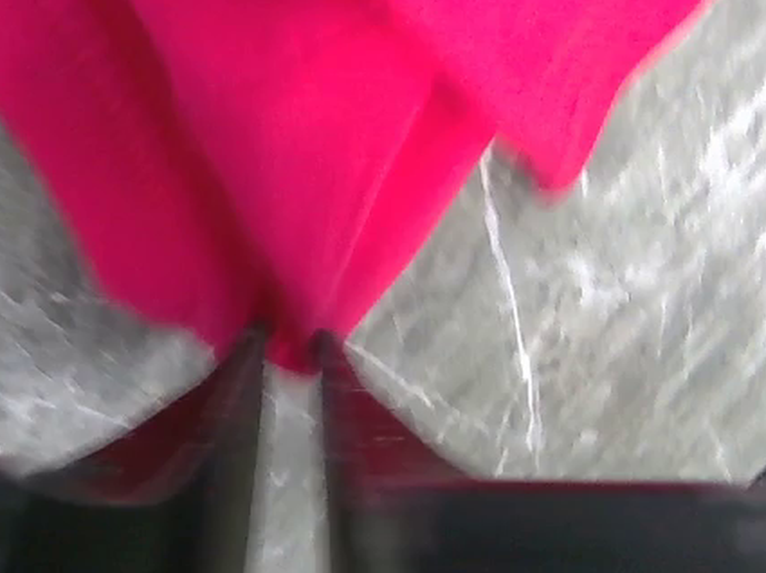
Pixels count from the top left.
Prompt: Along the line the hand is pointing, how far ahead of the fingertips does the red fabric at (x=256, y=38) lie in inches? Tell me briefly.
Response: About 1.1 in.

Prompt: Work out how far left or right the red fabric at (x=256, y=38) is from the claw. Give it in inches. Tell me briefly.
Response: Estimate: 0.2 in left.

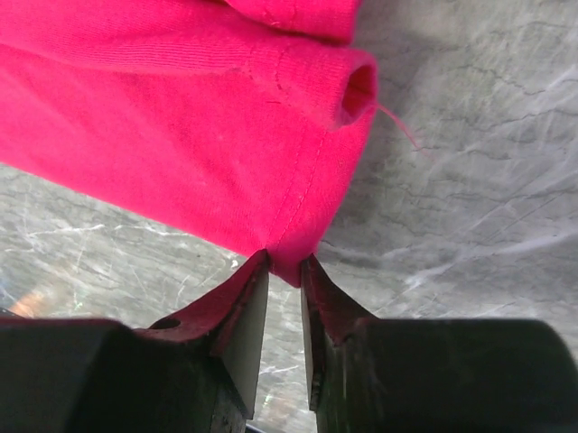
Prompt: Along the line the hand is pointing, how far ahead of the fingertips does the red fabric at (x=209, y=121) lie in inches? Tell me briefly.
Response: About 0.9 in.

Prompt: Work out how far left or right the red fabric at (x=209, y=121) is from the claw. Give it in inches. Tell me briefly.
Response: Estimate: 1.0 in left.

